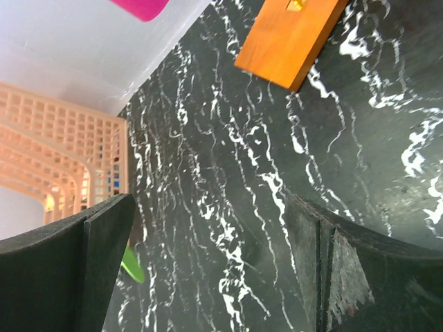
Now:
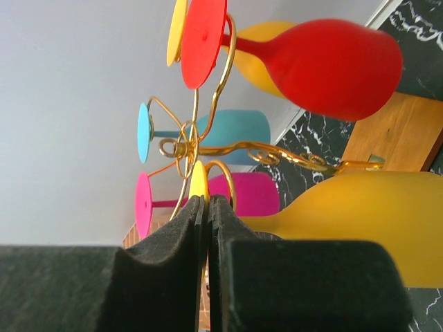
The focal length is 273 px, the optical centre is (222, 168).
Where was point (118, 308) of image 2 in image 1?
on the gripper
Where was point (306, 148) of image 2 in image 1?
[225, 17]
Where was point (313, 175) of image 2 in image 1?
[228, 44]
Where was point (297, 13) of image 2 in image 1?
out of view
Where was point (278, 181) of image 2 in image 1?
[187, 64]
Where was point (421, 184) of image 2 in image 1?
out of view
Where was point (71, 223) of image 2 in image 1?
out of view
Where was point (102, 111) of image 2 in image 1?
out of view
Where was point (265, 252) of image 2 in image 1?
on the gripper
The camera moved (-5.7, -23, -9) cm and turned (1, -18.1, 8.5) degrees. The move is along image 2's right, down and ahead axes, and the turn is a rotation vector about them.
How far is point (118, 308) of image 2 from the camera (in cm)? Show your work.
Match in image 1: it moves with the camera, so can't triangulate
Depth by eye ≈ 3.7 cm
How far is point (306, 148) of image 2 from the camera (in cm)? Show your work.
Match in image 1: (225, 17)
Lens distortion: small
With the camera's turn undone = (225, 17) rotated by (-1, 18.1, -8.5) degrees = (290, 12)
Shift in y = 12 − 148 = -136 px
Pixels from centre = 12 − 168 = -156 px
Depth = (focal length × move down − pixels from centre × move ahead) / shift = (273 × (-23) − (-156) × (-9)) / (-136) = (-6279 − 1404) / (-136) = -7683 / (-136) = 56.5 cm
